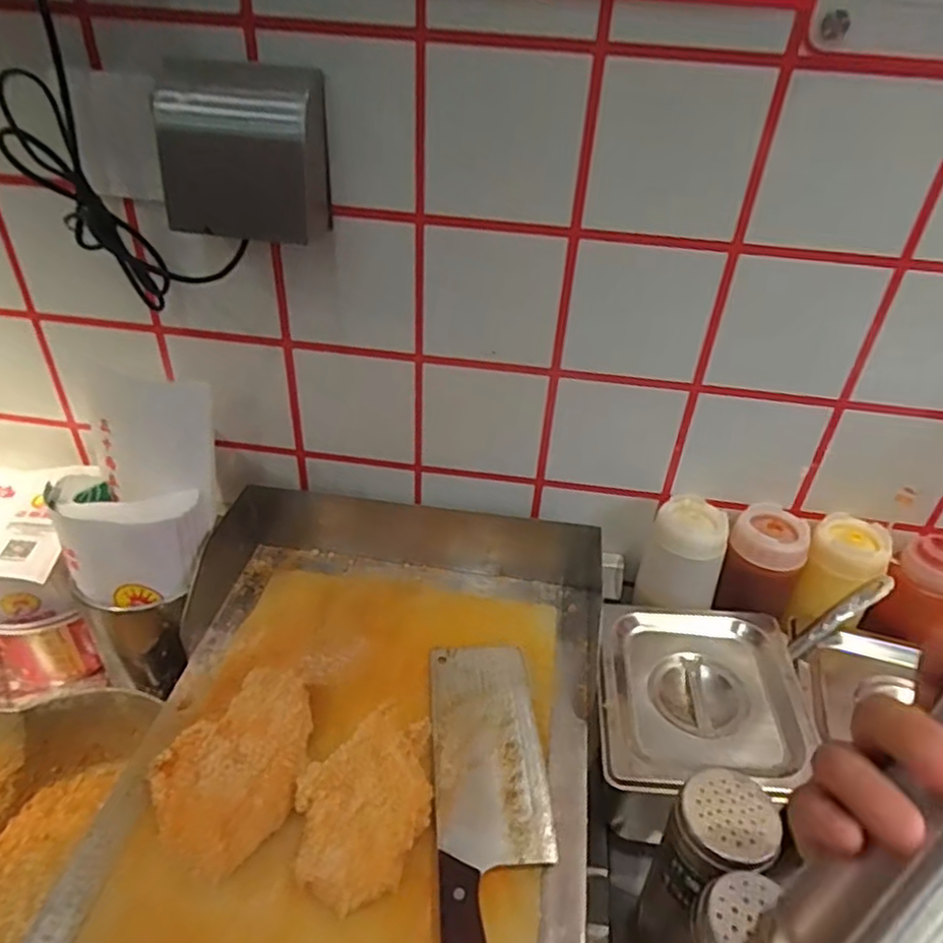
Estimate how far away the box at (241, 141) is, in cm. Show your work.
Endpoints: (241, 62), (241, 240)
True size ≈ 12.7 cm
Size in pixels = 240 - 62 = 178 px
Focal length ≈ 680 px
Depth = focal length * true size / size in pixels = 680 * 12.7 / 178 = 48.5 cm
